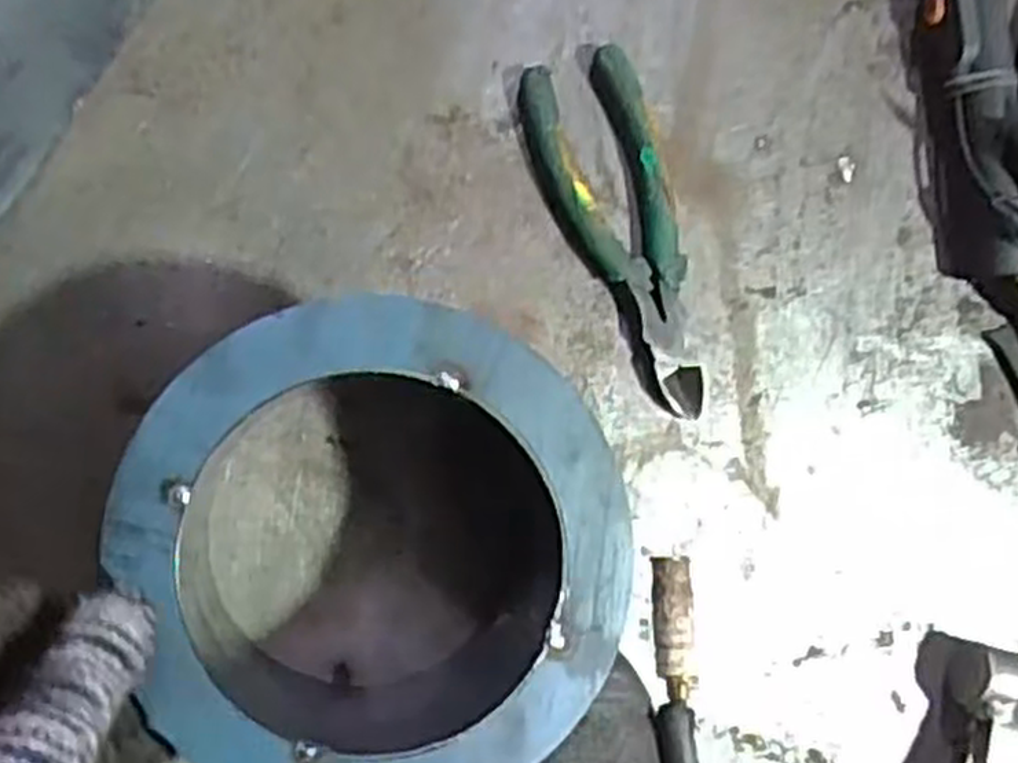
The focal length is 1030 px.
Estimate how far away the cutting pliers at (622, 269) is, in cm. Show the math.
Edges: (579, 50), (699, 415)
Real size parallel to the image plane ≈ 17.5 cm
Size in pixels = √((699 − 579)² + (415 − 50)²) = 384 px
Distance from the camera = focal length × real size / size in pixels = 1030 × 17.5 / 384 = 46.9 cm
